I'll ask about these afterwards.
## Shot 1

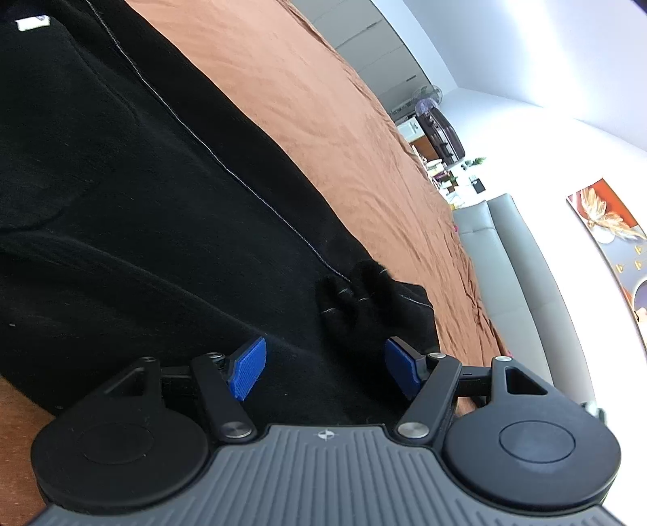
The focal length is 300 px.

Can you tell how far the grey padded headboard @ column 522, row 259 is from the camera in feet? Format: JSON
{"value_ft": 5.2}
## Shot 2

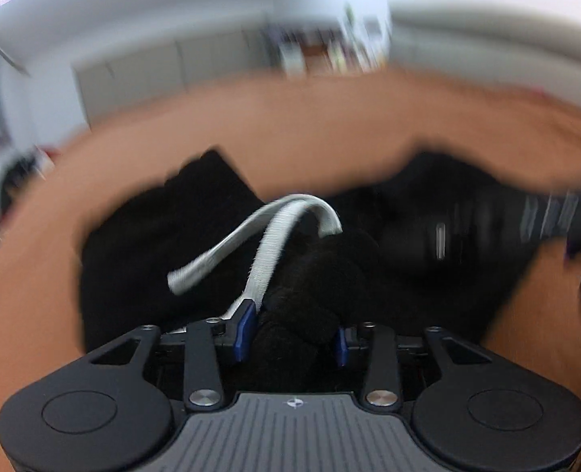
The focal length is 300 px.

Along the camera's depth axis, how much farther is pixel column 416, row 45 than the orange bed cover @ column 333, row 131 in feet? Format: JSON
{"value_ft": 3.0}
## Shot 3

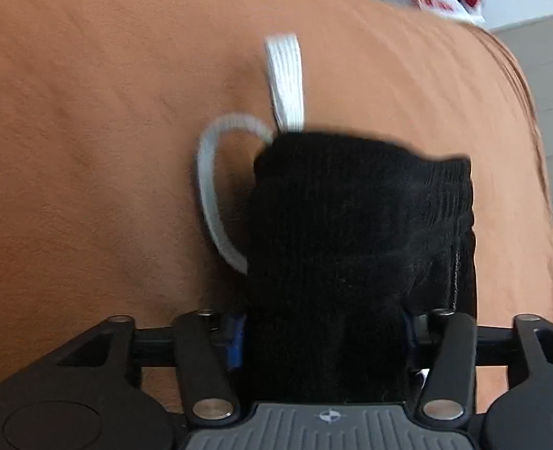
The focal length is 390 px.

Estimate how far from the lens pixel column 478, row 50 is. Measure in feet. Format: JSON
{"value_ft": 1.9}
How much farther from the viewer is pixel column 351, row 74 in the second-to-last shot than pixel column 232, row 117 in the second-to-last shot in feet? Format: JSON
{"value_ft": 2.0}
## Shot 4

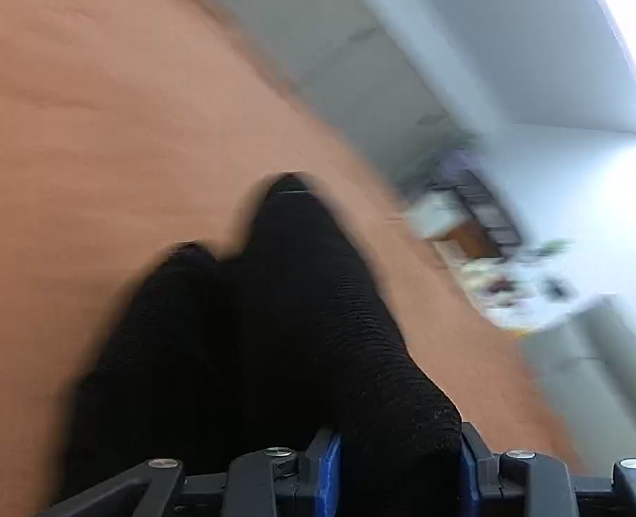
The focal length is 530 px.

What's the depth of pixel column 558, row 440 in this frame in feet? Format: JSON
{"value_ft": 4.6}
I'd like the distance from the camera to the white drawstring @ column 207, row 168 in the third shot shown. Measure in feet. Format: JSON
{"value_ft": 0.5}
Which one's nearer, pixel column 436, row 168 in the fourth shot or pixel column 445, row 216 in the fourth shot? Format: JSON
{"value": "pixel column 445, row 216 in the fourth shot"}
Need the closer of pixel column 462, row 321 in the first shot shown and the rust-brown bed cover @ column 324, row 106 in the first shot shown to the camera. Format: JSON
{"value": "rust-brown bed cover @ column 324, row 106 in the first shot shown"}
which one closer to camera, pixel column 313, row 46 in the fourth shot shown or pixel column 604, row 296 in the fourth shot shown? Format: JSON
{"value": "pixel column 604, row 296 in the fourth shot shown"}
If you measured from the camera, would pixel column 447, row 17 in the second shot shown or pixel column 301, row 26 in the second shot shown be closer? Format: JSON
{"value": "pixel column 447, row 17 in the second shot shown"}
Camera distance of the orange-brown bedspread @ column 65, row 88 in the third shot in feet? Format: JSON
{"value_ft": 0.4}
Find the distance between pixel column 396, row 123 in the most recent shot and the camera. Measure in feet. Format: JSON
{"value_ft": 13.3}
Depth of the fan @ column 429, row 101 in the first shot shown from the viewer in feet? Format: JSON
{"value_ft": 9.5}
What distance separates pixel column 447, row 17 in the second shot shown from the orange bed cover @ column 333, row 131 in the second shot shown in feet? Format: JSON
{"value_ft": 5.0}
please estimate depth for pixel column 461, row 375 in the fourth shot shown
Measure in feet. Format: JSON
{"value_ft": 3.1}
